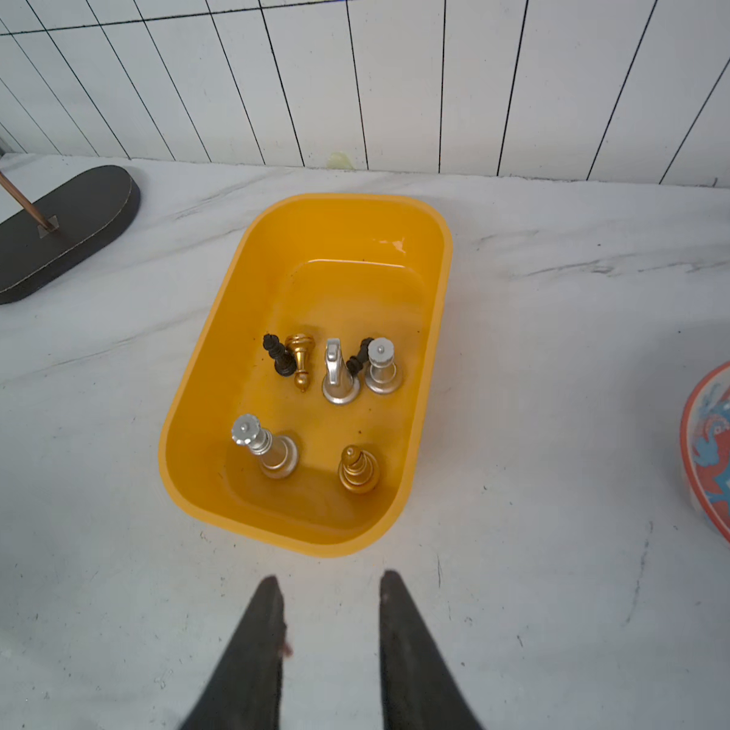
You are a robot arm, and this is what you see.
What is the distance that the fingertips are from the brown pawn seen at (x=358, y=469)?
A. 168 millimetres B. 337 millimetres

A

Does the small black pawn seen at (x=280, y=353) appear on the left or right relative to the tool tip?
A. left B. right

A

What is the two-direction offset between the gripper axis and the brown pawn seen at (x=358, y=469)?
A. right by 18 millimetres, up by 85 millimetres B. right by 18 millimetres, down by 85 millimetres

B

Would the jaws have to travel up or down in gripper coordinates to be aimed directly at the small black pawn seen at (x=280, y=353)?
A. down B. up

A

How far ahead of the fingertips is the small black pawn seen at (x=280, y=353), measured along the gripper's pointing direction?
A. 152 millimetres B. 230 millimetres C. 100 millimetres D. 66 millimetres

B

